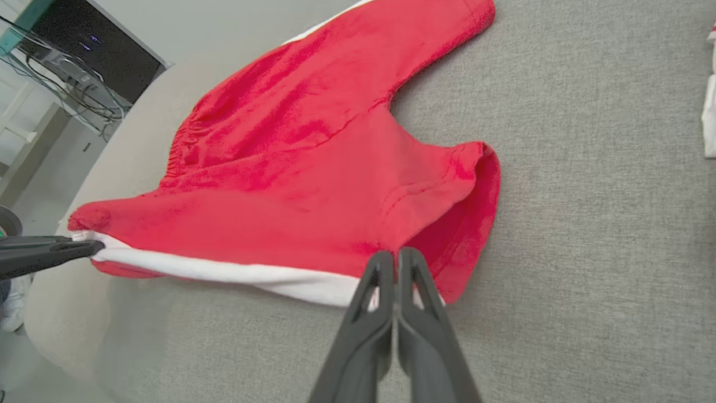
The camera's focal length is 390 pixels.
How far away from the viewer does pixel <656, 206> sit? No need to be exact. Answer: 166 mm
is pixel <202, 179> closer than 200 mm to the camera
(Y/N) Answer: N
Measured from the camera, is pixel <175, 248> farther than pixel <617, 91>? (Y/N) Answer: Y
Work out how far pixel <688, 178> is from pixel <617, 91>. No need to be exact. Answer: 64 mm
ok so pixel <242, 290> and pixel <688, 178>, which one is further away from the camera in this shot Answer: pixel <242, 290>
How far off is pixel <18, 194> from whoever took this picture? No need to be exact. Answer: 1812 mm
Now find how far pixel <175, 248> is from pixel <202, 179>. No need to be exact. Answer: 69 mm
